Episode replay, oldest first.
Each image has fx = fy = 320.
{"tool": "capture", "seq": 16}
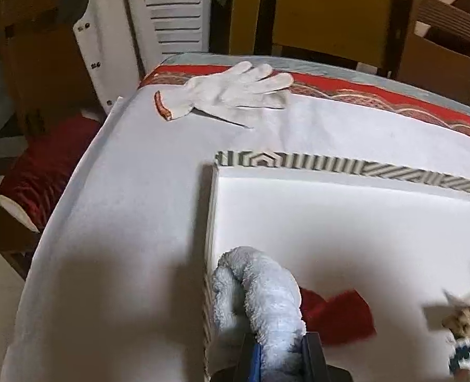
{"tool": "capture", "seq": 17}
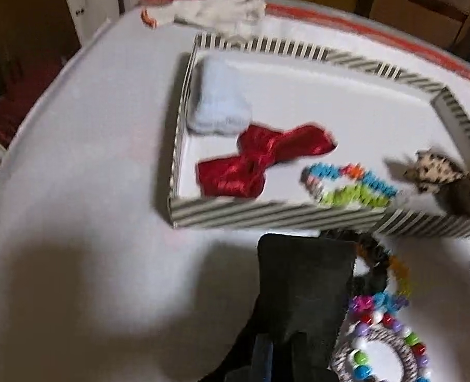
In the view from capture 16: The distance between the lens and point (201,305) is twenty-four centimetres.
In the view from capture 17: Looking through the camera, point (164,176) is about twenty-five centimetres away.
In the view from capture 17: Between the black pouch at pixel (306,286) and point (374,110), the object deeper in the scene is point (374,110).
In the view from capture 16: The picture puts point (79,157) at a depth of eighty-five centimetres.
